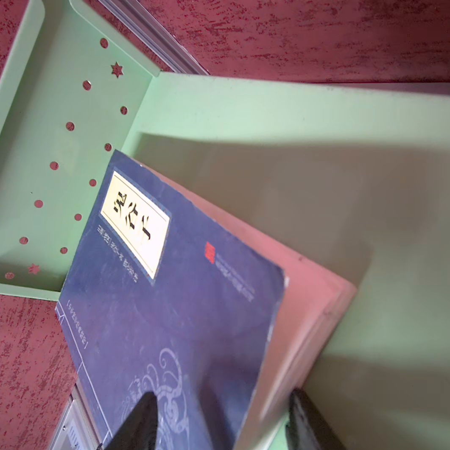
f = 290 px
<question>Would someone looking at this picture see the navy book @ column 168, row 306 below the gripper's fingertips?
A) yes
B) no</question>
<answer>B</answer>
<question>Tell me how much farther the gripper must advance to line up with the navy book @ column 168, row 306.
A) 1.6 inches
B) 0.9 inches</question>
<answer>A</answer>
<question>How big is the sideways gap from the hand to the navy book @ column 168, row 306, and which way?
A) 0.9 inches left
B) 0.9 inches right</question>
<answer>A</answer>
